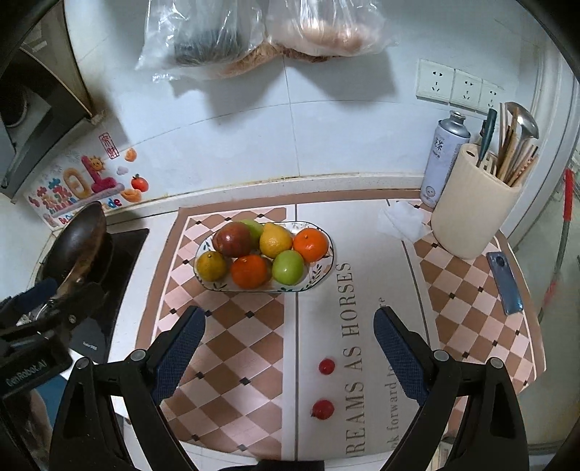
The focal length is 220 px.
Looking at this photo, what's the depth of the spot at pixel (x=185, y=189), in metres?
around 0.555 m
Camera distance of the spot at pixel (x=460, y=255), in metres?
around 0.378 m
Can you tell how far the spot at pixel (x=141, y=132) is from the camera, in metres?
around 0.396 m
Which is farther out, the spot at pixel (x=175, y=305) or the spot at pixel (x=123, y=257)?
the spot at pixel (x=123, y=257)
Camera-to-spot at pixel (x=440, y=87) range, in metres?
around 0.298 m
